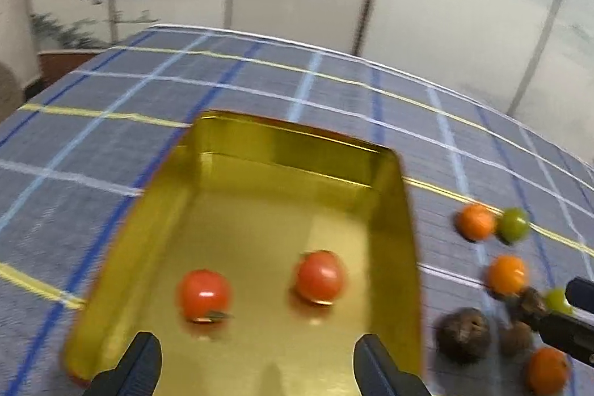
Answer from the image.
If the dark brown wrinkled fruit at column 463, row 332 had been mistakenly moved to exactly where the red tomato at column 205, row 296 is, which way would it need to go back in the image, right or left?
right

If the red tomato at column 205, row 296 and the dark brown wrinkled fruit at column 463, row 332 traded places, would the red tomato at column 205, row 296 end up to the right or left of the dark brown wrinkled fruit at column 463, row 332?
right

